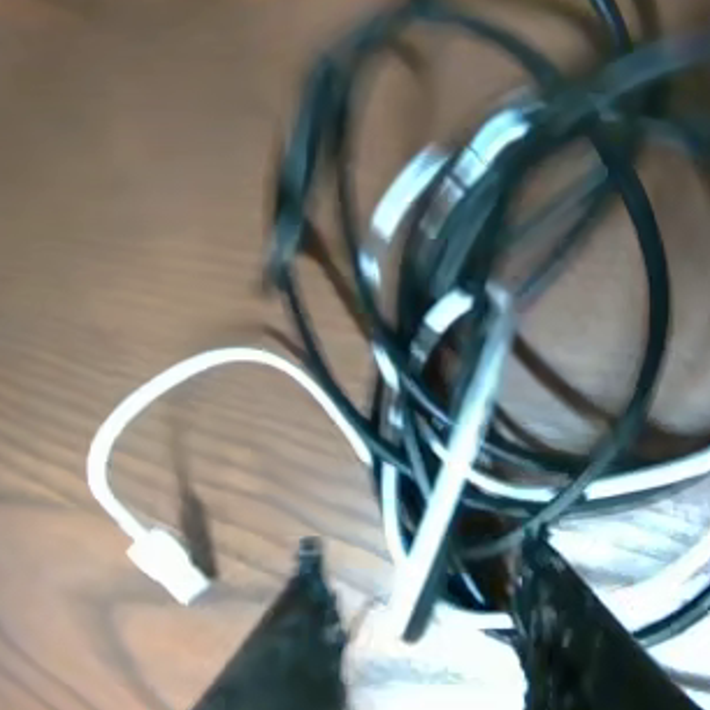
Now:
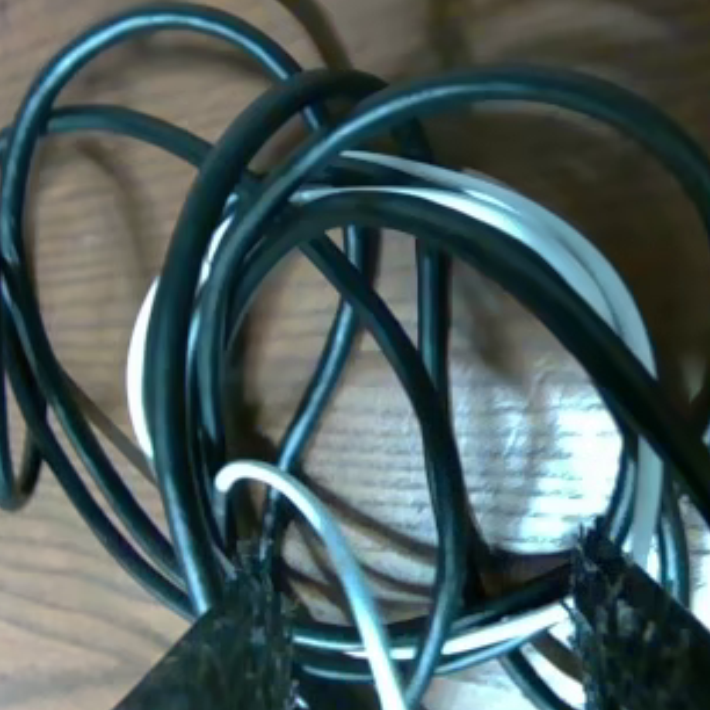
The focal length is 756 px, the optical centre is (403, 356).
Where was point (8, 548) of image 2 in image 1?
[203, 466]
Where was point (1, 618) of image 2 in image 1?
[172, 524]
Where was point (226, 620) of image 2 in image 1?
on the gripper
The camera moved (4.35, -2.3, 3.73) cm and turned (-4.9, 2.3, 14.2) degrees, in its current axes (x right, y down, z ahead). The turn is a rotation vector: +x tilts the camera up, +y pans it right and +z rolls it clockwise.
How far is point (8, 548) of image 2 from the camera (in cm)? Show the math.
Same point in image 1: (203, 466)
Lens distortion: small
Without the rotation = (203, 466) rotated by (4.9, -2.3, -14.2) degrees = (198, 451)
Shift in x = 198 − 8 = 190 px
Pixels from centre = 198 − 403 = -205 px
Depth = (focal length × move right − pixels from centre × move ahead) / shift = (756 × 4.35 − (-205) × 3.73) / 190 = (3288.6 − (-764.65)) / 190 = 4053.25 / 190 = 21.3 cm
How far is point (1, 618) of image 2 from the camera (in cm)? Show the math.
Same point in image 1: (172, 524)
Lens distortion: small
Without the rotation = (172, 524) rotated by (4.9, -2.3, -14.2) degrees = (184, 514)
Shift in x = 184 − 1 = 183 px
Pixels from centre = 184 − 403 = -219 px
Depth = (focal length × move right − pixels from centre × move ahead) / shift = (756 × 4.35 − (-219) × 3.73) / 183 = (3288.6 − (-816.87)) / 183 = 4105.47 / 183 = 22.4 cm
